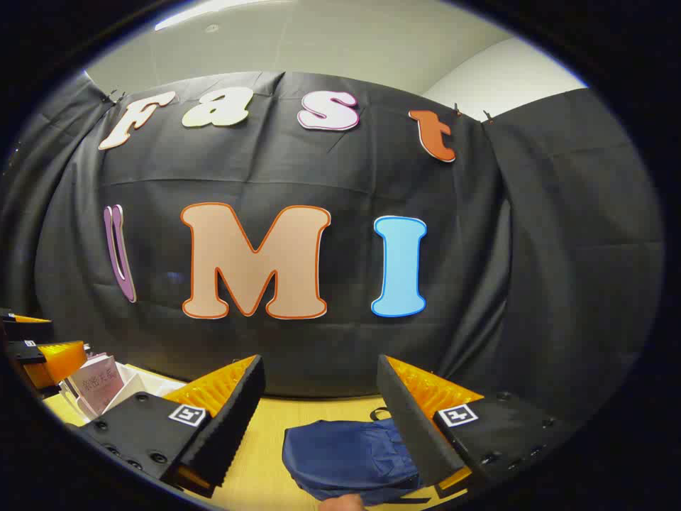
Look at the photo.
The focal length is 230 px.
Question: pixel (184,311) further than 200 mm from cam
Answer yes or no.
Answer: yes

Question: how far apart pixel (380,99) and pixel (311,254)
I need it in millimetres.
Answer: 727 mm

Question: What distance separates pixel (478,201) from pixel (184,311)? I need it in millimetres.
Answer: 1099 mm

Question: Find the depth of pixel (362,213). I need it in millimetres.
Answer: 622 mm

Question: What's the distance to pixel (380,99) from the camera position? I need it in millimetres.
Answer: 668 mm

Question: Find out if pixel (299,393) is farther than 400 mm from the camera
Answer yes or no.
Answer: yes

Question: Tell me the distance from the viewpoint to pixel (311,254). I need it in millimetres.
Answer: 570 mm

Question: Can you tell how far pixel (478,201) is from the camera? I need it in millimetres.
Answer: 767 mm

